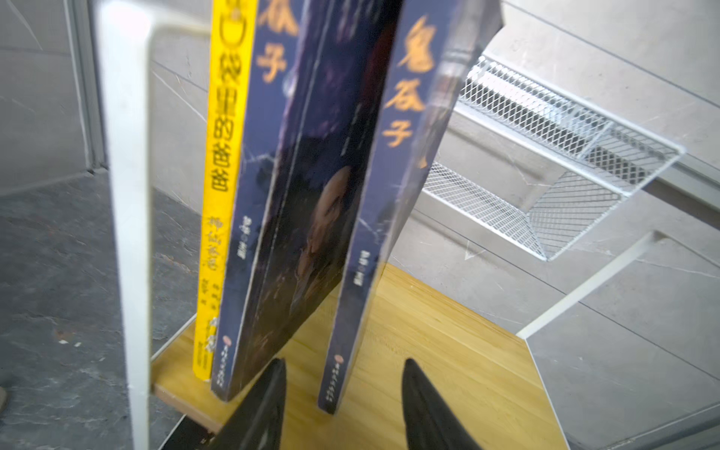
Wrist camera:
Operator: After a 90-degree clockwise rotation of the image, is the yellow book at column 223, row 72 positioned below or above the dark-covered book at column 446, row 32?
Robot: Above.
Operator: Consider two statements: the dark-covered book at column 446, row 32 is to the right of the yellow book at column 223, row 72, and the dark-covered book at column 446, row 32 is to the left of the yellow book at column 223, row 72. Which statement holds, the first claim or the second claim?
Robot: The first claim.
